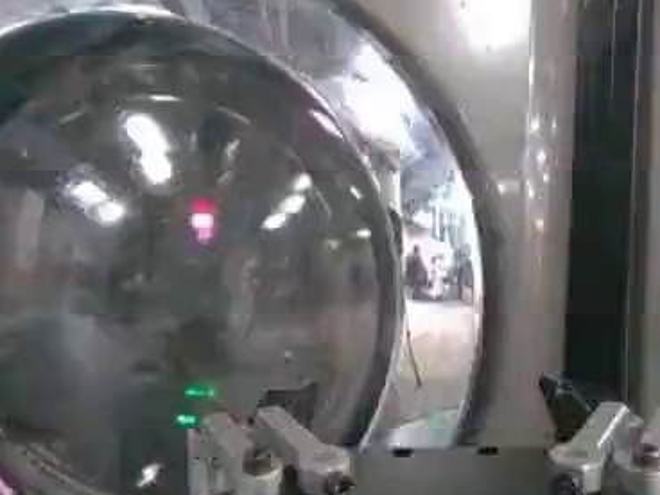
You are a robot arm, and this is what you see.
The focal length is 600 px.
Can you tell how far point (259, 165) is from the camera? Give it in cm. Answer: 57.6 cm
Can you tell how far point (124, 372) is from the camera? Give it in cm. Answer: 59.2 cm
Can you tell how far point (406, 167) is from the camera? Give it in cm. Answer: 52.6 cm
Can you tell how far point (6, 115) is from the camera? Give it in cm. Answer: 58.4 cm
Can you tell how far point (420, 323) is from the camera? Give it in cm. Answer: 52.5 cm
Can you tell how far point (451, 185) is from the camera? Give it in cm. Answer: 52.4 cm
